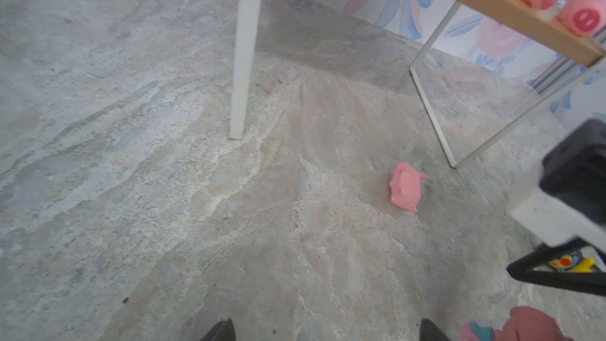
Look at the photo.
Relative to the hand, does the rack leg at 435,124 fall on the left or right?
Right.
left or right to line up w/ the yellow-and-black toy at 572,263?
Right.
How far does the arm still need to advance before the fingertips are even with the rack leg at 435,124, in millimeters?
307 mm.
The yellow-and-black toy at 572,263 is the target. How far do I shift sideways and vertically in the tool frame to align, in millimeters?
285 mm right, 104 mm down.
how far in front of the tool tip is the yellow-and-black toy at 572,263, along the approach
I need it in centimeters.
15.0 cm.
